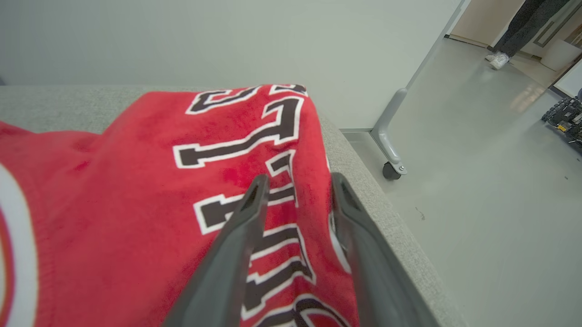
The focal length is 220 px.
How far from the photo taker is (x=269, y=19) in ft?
1.47

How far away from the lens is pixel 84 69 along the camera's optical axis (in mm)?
405

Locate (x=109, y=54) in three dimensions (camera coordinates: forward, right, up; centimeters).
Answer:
(40.2, -33.5, 19.9)

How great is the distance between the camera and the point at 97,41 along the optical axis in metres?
0.38

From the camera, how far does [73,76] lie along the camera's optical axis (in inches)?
15.91

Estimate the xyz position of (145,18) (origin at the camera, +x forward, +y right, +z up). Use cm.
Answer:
(38.1, -25.3, 25.0)

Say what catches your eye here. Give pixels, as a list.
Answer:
- wheeled frame leg (388, 147)
- red garment (137, 181)
- floor (477, 205)

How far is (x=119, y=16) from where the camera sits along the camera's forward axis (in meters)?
0.37

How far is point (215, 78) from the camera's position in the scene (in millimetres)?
493

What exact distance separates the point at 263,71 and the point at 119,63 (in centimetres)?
28.3

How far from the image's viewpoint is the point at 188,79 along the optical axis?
0.48 meters

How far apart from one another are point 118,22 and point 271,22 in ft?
0.89

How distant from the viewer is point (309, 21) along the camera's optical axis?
18.31 inches
